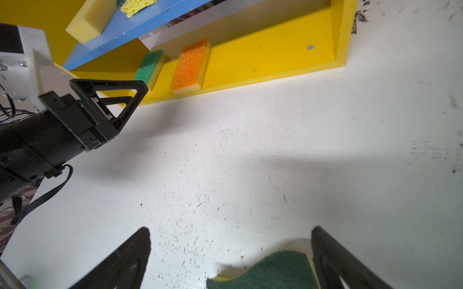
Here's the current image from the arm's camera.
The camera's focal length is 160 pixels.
### how about the wavy scourer at 270,270, up or down from the gripper axis in the gripper cam?
down

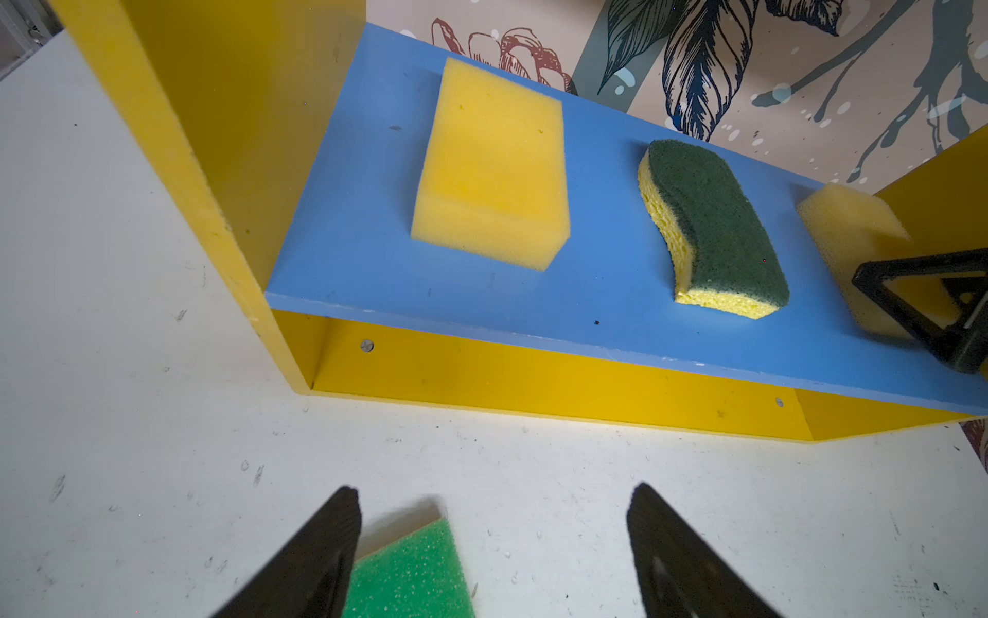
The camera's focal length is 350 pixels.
### how about the green-topped sponge at 412,572, up or down from the gripper axis in the gripper cam?
down

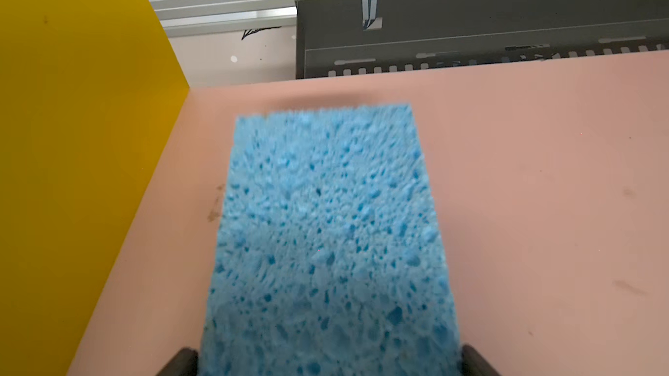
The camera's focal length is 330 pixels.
### how about the light-blue sponge at 327,242, up or down from the gripper axis in the gripper cam?
up

